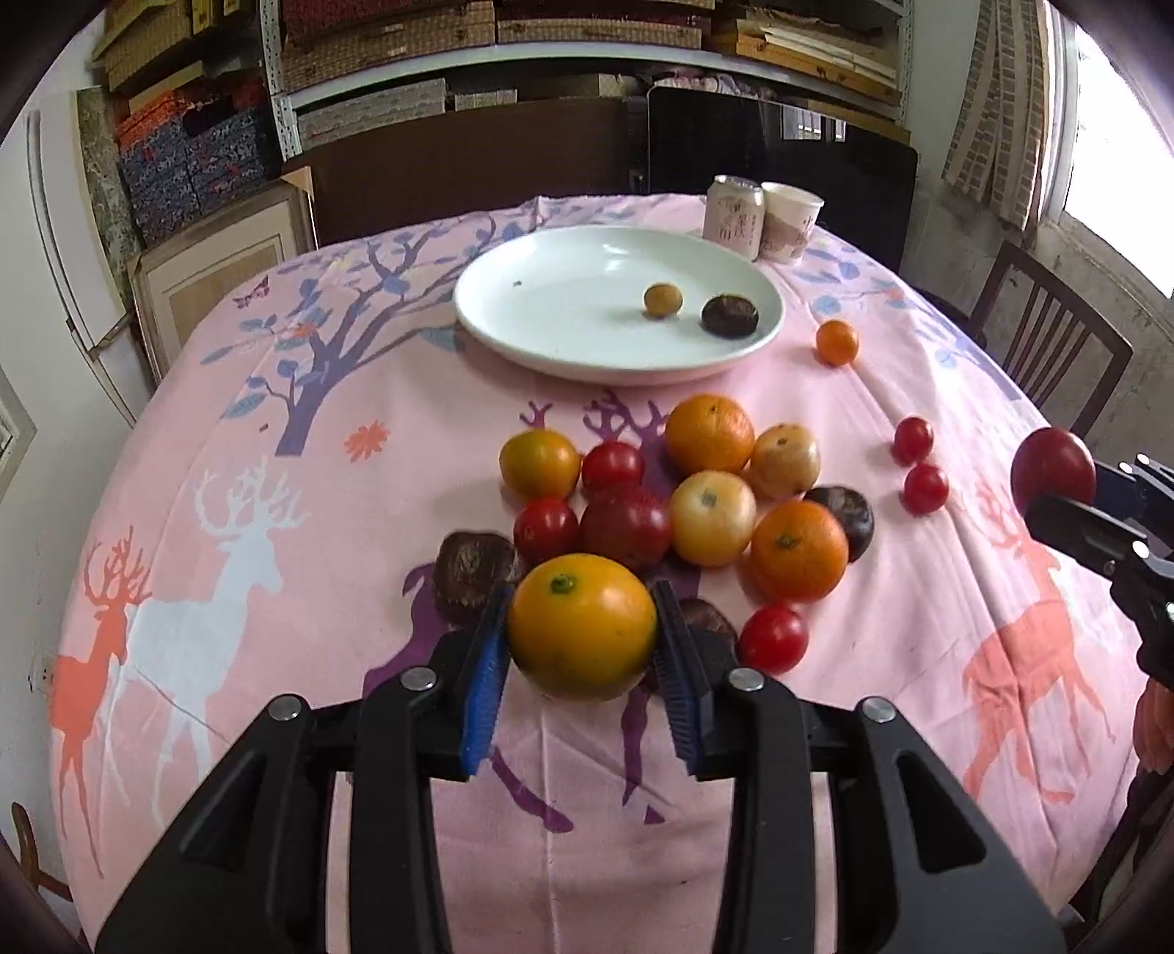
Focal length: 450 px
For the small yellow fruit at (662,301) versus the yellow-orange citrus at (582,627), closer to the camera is the yellow-orange citrus.
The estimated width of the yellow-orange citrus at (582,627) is 1.4 in.
